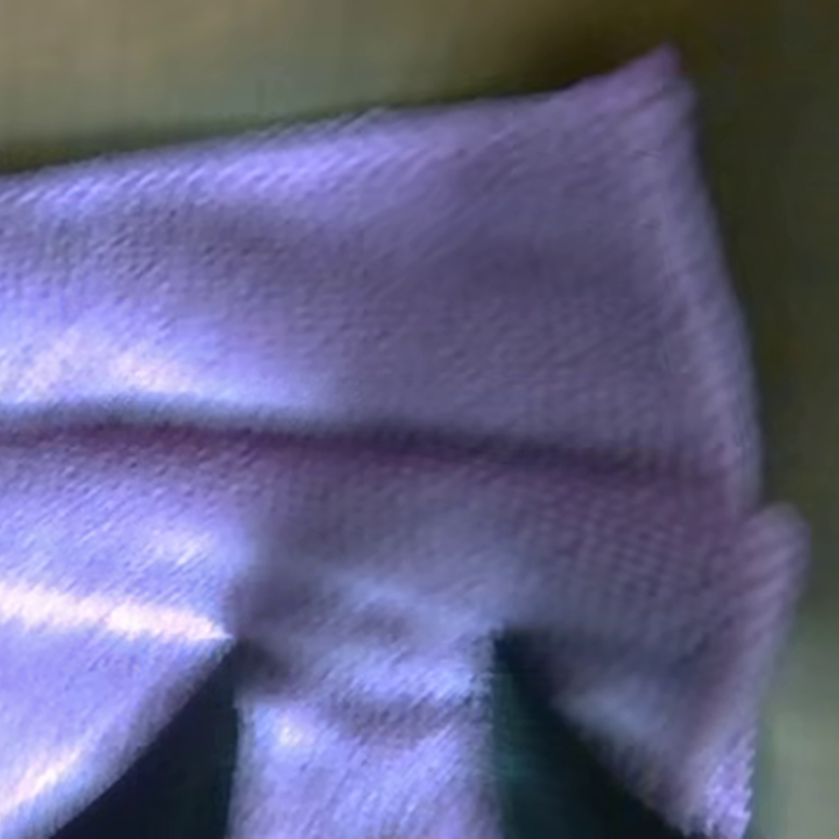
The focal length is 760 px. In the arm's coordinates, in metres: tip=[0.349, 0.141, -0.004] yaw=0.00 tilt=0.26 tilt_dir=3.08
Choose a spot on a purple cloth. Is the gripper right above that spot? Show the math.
Purple cloth: at (287, 392)
Where the gripper would land: (359, 682)
Offset right in the picture ≈ -0.009 m
Offset up in the picture ≈ 0.038 m
Picture right, in the arm's axes = (cos(yaw), sin(yaw)) = (cos(0.00), sin(0.00)) = (1.000, 0.000)
Picture up, in the arm's axes = (-sin(yaw), cos(yaw)) = (0.000, 1.000)
Move = offset right × picture right + offset up × picture up = -0.009 × (1.000, 0.000) + 0.038 × (0.000, 1.000) = (-0.009, 0.038) m
Target = tip + move = (0.349, 0.141) + (-0.009, 0.038) = (0.340, 0.179) m
Length of the move = √((-0.009)² + 0.038²) = 0.039 m
Lined up (within 0.02 m)? 0.039 ≥ 0.02, so no
